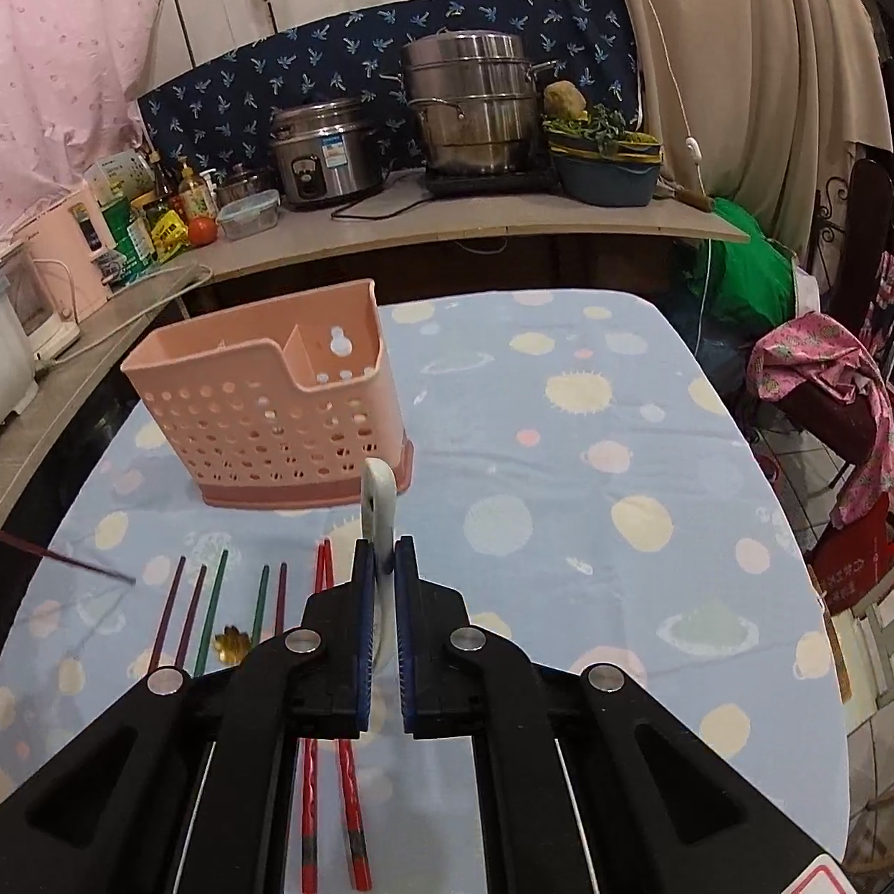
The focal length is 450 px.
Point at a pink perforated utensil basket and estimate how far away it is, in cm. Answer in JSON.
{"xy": [273, 400], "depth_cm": 27.6}
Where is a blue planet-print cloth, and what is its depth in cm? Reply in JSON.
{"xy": [599, 511], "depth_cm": 28.0}
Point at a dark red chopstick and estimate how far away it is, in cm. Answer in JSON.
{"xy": [189, 620], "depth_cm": 28.3}
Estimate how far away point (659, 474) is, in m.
0.288
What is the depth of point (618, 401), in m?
0.352
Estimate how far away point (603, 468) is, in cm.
30.4
